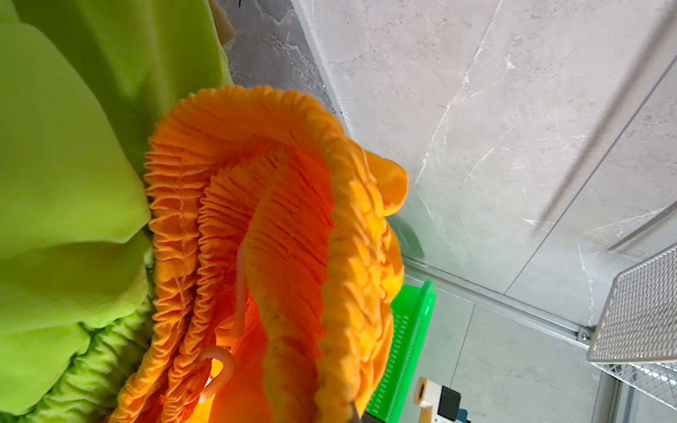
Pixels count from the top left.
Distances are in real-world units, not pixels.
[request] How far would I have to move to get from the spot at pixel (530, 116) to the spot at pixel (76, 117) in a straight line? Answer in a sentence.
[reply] The segment joining the spot at pixel (530, 116) and the spot at pixel (76, 117) has a length of 0.314 m.
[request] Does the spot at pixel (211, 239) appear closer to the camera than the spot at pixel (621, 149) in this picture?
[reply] yes
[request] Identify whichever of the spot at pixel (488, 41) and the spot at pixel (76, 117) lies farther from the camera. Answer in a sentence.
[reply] Comparing how far the spot at pixel (488, 41) and the spot at pixel (76, 117) are from the camera, the farther is the spot at pixel (488, 41).
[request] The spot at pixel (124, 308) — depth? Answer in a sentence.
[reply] The spot at pixel (124, 308) lies at roughly 0.108 m from the camera.
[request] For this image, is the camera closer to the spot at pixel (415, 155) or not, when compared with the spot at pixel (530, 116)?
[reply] no
